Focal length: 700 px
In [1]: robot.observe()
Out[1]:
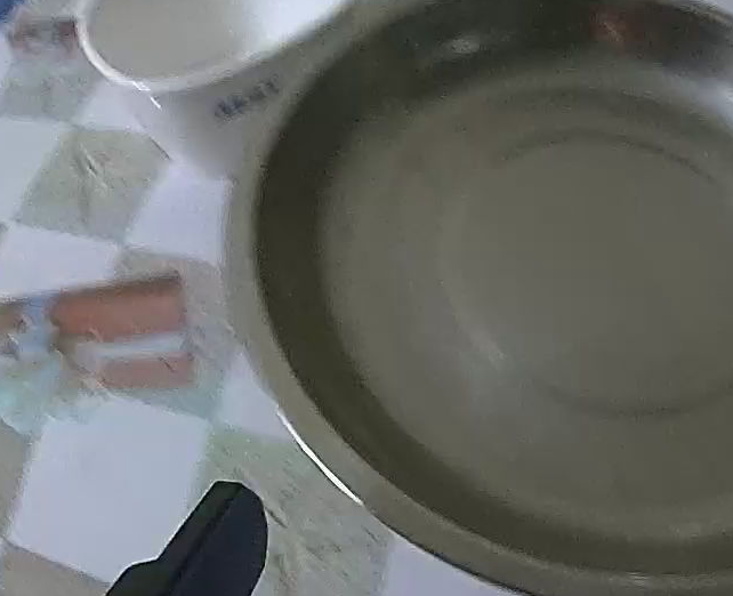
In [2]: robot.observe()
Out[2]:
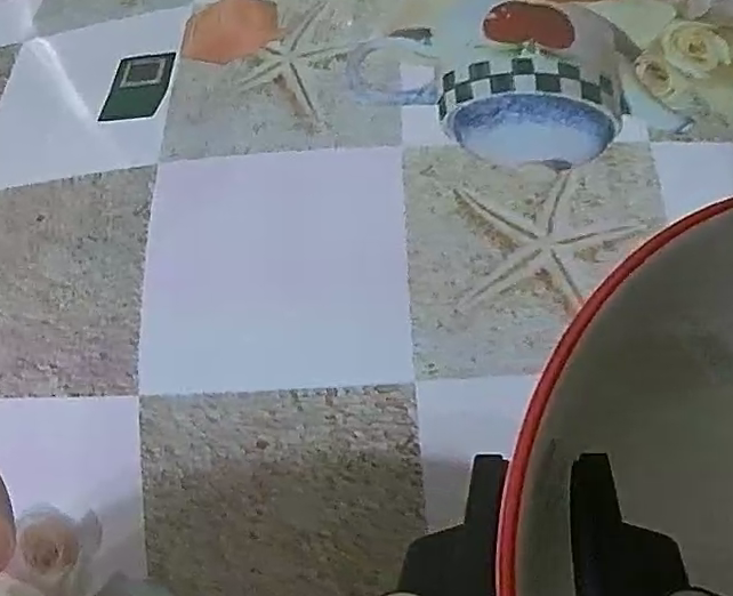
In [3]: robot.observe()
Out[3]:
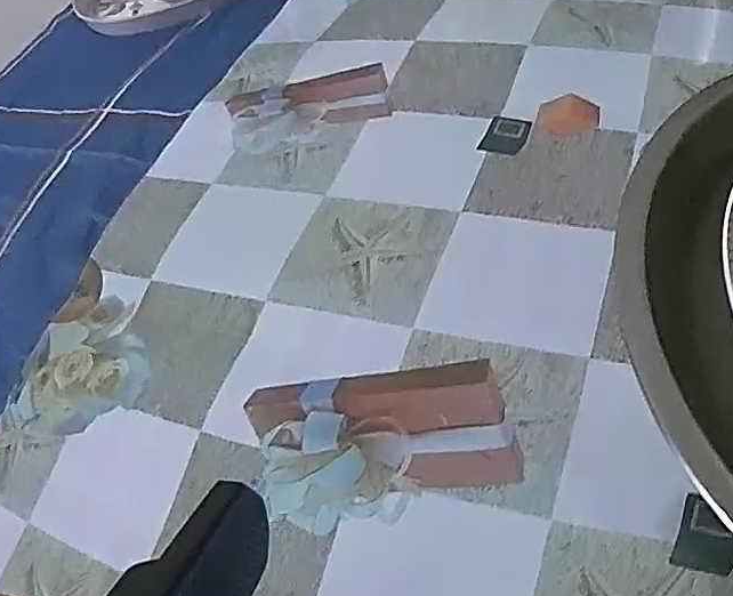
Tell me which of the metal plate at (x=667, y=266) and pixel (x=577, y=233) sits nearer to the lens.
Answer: Going with the metal plate at (x=667, y=266).
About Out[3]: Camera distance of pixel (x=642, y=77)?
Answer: I'd say 31.3cm.
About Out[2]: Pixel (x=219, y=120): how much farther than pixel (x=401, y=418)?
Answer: About 3.2cm further away.
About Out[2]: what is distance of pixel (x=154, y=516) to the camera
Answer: It's 15.0cm away.
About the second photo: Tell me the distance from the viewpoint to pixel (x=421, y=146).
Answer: About 17.6cm.
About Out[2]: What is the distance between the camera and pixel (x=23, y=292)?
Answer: Estimated at 17.3cm.
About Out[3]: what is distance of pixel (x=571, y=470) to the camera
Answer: It's about 20.9cm away.
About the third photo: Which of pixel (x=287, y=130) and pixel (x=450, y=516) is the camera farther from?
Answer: Pixel (x=287, y=130) is further away.
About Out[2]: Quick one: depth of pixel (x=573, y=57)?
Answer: Depth: 18.3cm.
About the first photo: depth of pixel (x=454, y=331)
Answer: Its depth is about 20.3cm.
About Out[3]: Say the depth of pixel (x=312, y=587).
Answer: 20.9cm, roughly.
